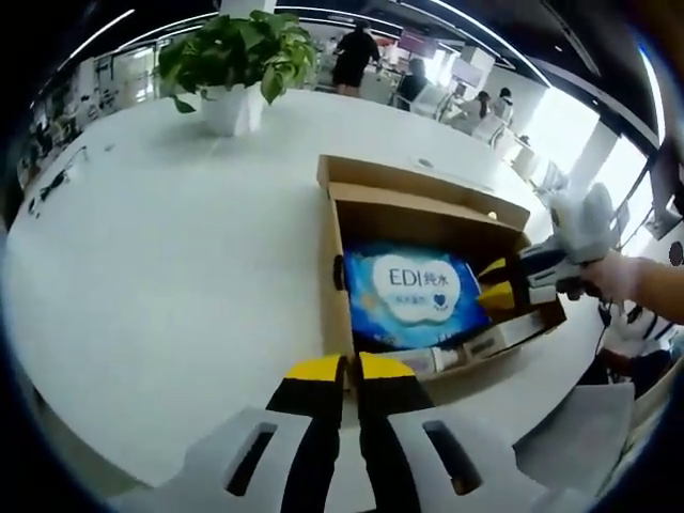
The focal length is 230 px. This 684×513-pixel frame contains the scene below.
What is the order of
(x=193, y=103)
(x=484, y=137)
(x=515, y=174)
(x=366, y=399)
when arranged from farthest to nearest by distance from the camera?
(x=484, y=137)
(x=515, y=174)
(x=193, y=103)
(x=366, y=399)

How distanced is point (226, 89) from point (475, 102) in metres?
3.29

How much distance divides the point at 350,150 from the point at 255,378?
1.509 feet

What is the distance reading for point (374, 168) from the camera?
33.9 cm

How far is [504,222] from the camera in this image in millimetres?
310

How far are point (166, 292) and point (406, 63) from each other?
3.52 m

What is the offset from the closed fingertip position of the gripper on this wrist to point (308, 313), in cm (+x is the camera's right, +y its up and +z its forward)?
(-3.9, -0.9, 9.4)

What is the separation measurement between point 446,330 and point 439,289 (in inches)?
1.85

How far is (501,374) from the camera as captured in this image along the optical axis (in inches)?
8.40

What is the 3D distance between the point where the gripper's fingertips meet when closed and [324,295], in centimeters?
11.4

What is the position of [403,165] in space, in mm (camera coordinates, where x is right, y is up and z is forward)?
(122, 204, 479)

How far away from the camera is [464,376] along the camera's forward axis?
206 millimetres

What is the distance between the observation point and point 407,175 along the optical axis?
355 millimetres

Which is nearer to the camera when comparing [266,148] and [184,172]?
[184,172]

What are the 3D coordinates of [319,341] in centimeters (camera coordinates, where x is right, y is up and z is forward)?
(-3.0, -8.3, 20.3)

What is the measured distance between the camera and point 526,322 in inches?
7.63

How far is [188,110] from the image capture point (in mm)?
353

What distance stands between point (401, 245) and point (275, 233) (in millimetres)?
154

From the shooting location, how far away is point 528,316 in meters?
0.20

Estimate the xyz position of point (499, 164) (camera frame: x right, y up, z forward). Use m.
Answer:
(0.702, 0.424, 0.829)

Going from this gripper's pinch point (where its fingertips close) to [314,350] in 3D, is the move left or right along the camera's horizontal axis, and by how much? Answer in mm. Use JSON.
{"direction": "left", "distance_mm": 31}

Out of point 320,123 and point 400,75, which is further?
point 400,75

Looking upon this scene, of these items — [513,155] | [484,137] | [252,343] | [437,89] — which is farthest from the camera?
[513,155]

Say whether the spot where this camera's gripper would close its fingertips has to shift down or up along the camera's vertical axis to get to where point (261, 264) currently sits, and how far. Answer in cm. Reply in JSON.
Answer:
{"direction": "up", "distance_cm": 3.9}

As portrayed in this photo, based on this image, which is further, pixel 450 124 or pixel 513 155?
pixel 513 155

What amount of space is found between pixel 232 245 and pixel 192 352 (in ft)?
0.44

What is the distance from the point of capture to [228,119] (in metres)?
0.37
